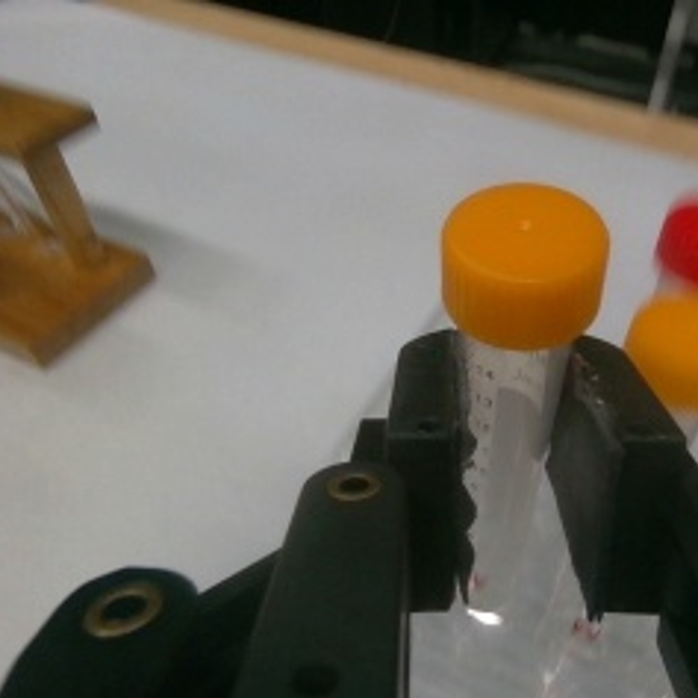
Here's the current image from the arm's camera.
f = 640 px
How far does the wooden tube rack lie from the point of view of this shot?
about 276 millimetres

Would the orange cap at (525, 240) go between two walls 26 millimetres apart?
yes

